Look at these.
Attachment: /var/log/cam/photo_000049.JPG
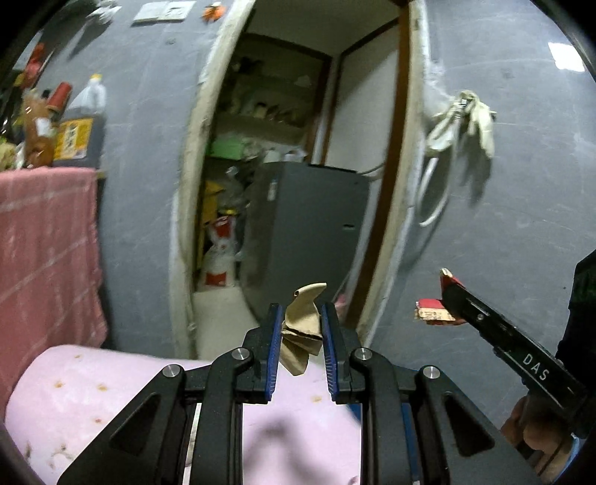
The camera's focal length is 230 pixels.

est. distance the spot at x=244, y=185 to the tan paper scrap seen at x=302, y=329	57.5 inches
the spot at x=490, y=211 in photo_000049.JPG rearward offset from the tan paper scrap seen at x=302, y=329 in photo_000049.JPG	16.9 inches
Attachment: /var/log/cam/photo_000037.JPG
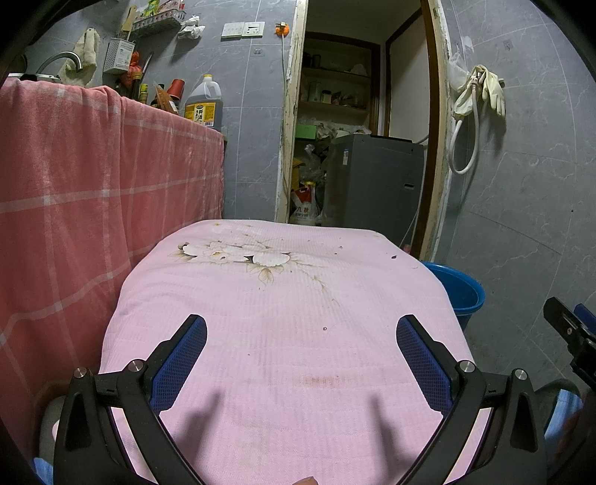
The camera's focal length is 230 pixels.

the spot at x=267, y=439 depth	4.0 inches
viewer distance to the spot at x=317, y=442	4.0 inches
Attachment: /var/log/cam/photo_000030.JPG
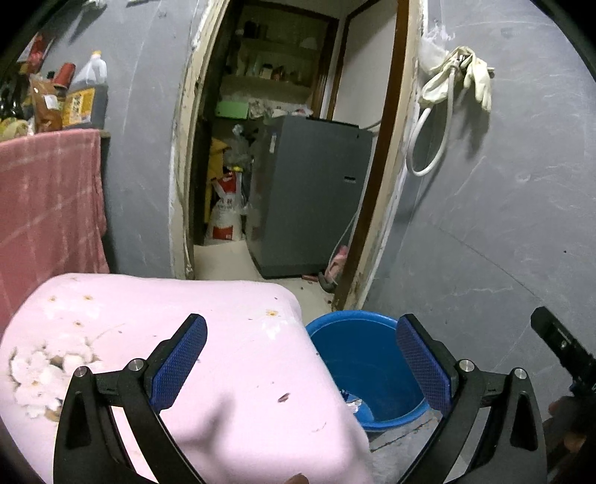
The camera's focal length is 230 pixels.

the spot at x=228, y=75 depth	53.2 inches
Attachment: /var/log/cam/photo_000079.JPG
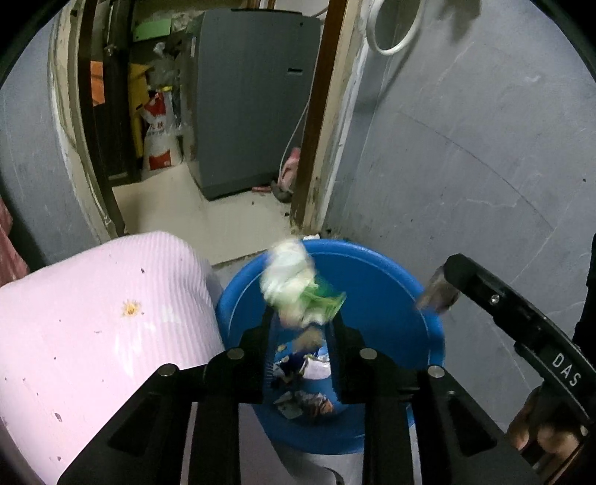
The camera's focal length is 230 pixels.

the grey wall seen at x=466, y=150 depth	15.5 inches
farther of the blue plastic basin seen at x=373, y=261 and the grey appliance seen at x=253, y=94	the grey appliance
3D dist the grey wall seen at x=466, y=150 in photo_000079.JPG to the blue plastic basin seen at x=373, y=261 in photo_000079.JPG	15.5 inches
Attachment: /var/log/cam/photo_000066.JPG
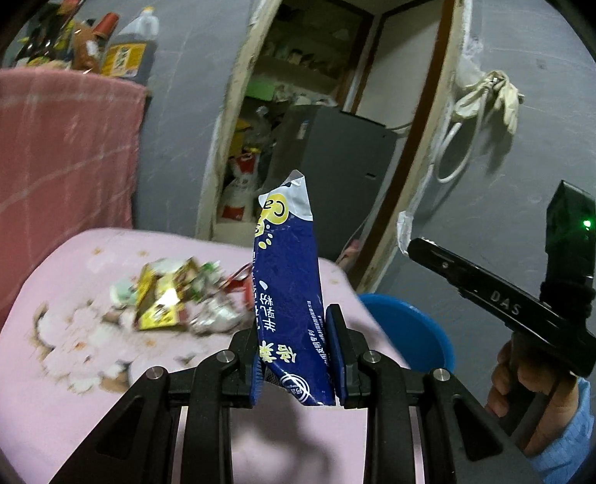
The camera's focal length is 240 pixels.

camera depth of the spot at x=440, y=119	27.2 inches
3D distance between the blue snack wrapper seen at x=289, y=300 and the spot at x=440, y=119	36.9 inches
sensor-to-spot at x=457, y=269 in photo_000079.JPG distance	4.2 inches
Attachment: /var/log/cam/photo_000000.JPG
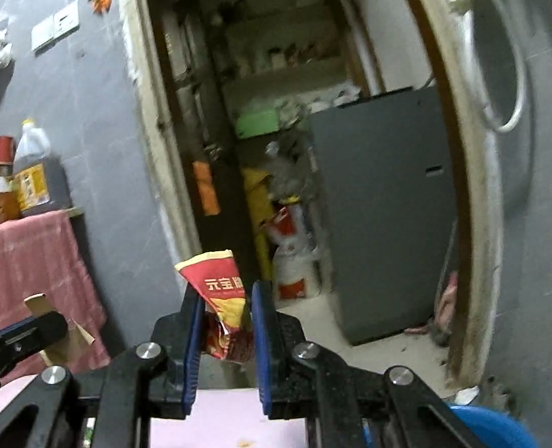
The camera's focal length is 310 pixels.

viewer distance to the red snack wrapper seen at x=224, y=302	4.2 inches
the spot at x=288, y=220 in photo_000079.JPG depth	39.3 inches
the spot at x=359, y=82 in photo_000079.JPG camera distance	19.7 inches
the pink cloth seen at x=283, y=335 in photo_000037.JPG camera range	7.3 inches
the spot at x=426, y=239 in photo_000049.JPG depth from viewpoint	31.2 inches
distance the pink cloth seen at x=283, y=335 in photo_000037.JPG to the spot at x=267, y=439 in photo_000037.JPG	3.7 inches
